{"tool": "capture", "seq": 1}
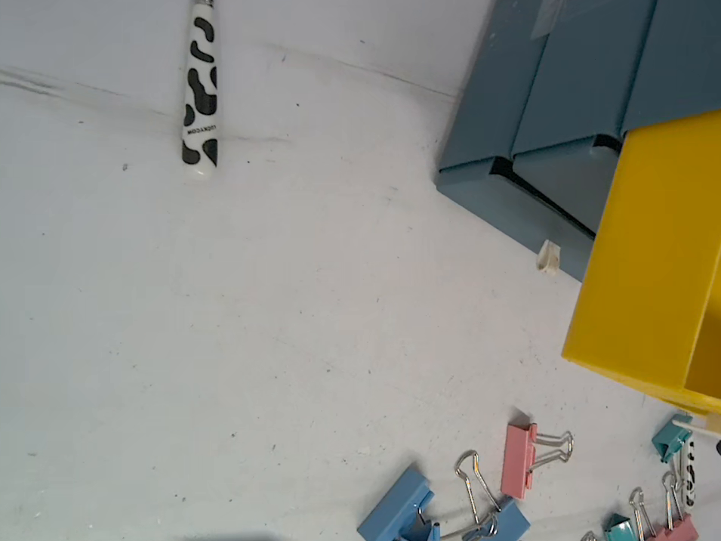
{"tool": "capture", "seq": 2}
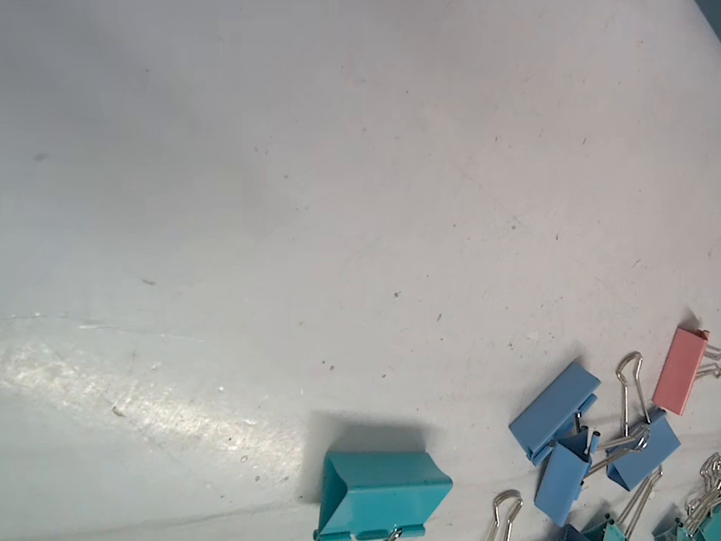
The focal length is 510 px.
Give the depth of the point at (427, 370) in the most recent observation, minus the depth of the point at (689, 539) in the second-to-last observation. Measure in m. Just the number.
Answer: -0.270
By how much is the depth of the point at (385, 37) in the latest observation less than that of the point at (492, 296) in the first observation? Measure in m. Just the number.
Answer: 0.203
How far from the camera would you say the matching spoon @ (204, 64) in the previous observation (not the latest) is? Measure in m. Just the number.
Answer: 0.277
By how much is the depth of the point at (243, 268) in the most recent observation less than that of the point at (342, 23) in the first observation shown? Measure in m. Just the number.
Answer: 0.137
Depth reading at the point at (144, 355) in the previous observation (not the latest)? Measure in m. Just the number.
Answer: 0.279
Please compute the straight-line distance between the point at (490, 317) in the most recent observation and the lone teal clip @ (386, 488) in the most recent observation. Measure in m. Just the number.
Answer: 0.084
